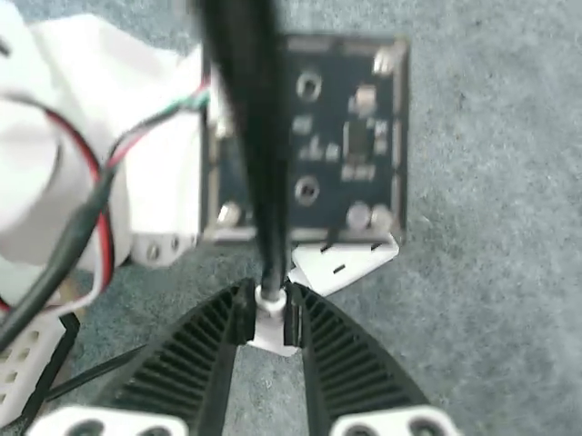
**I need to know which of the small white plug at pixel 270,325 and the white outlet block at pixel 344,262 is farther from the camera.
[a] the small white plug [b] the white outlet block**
[b]

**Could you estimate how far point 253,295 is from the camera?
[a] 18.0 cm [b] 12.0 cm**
[b]

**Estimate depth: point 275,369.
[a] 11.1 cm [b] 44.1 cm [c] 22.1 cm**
[c]

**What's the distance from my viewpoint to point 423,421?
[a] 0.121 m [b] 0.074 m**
[b]

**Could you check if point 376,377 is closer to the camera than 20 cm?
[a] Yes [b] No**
[a]

